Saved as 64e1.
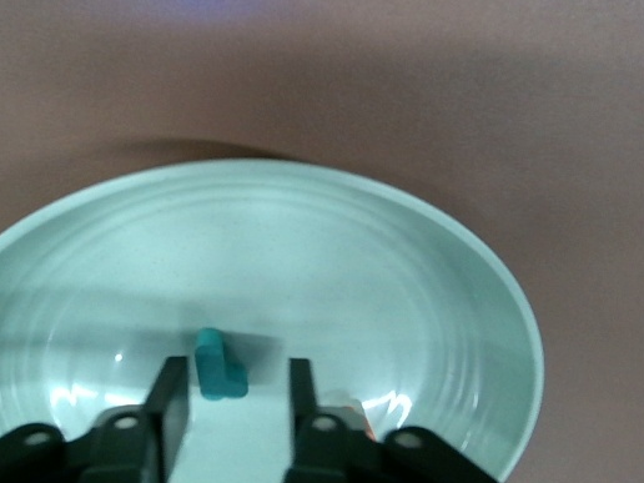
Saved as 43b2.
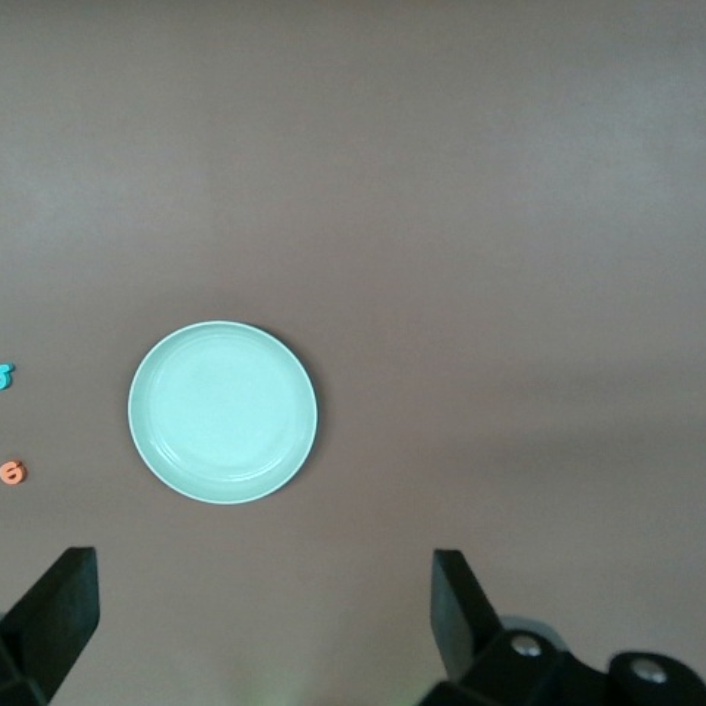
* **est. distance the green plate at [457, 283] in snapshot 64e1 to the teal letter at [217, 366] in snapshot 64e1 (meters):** 0.081
